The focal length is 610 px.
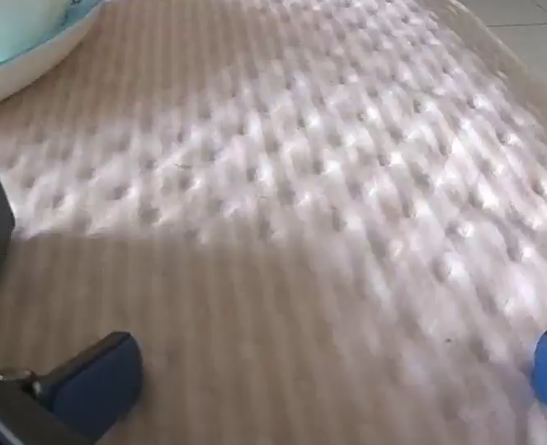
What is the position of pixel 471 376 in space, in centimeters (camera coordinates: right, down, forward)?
(5.1, 4.1, 15.1)

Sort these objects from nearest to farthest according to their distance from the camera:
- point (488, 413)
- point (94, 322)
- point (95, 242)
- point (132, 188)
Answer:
point (488, 413) < point (94, 322) < point (95, 242) < point (132, 188)

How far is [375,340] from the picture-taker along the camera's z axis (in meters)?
0.16

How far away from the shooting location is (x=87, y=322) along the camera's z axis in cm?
17.6

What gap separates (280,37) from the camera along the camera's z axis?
30.9cm

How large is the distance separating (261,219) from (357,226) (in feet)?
0.11

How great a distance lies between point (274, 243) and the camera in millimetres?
196

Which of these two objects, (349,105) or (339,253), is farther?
(349,105)

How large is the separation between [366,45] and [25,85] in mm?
168

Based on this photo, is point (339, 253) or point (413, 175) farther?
point (413, 175)

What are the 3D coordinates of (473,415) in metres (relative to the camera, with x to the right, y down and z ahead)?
(0.049, 0.049, 0.142)

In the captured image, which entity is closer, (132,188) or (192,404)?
(192,404)

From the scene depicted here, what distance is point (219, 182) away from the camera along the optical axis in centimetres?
22.1

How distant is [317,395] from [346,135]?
11.8 cm

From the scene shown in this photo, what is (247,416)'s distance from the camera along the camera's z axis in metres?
0.15

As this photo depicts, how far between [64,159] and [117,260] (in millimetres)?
67

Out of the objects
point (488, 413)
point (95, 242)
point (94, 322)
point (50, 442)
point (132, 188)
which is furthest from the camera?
point (132, 188)

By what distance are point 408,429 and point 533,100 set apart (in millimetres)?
174

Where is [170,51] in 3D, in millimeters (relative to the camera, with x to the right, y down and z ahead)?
(-54, -87, 305)

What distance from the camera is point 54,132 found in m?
0.25

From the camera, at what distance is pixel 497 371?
151 millimetres

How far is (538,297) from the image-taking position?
0.545 feet

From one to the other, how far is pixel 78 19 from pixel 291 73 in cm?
10.7
